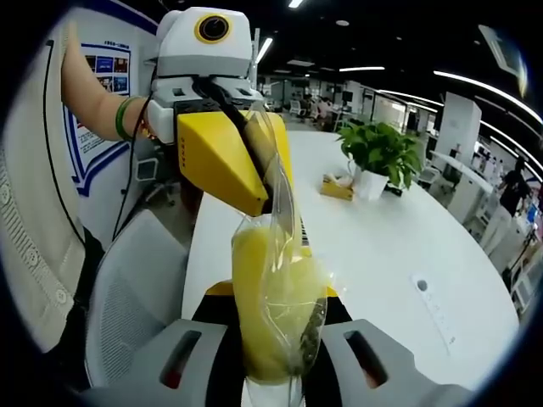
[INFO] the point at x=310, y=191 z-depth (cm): 72
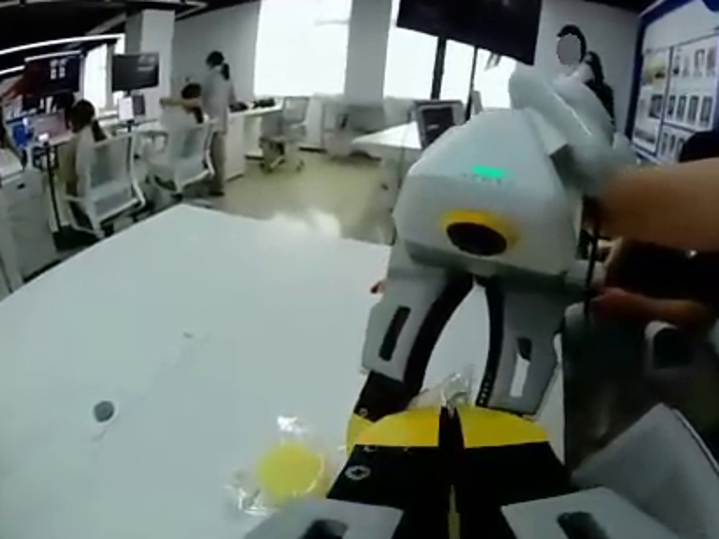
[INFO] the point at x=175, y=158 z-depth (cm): 269
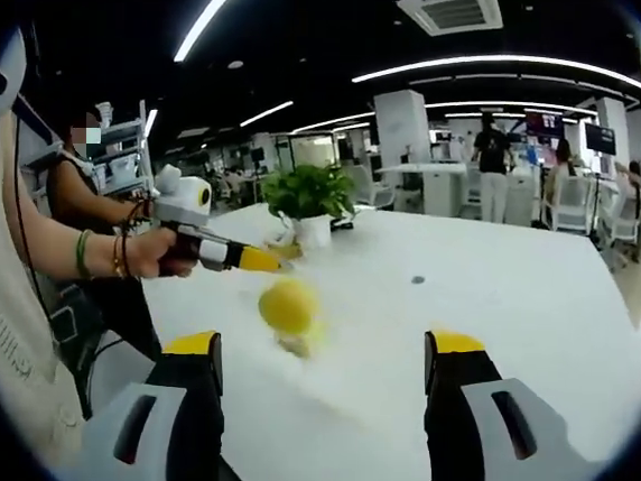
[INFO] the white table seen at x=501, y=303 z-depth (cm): 42
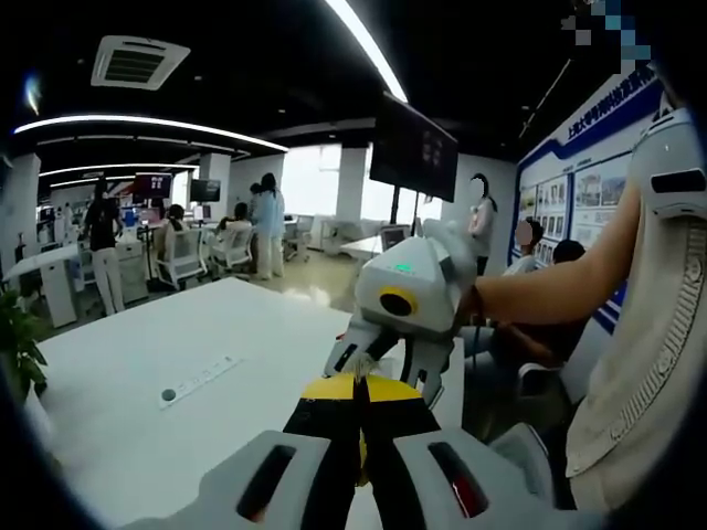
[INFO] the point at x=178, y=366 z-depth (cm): 45
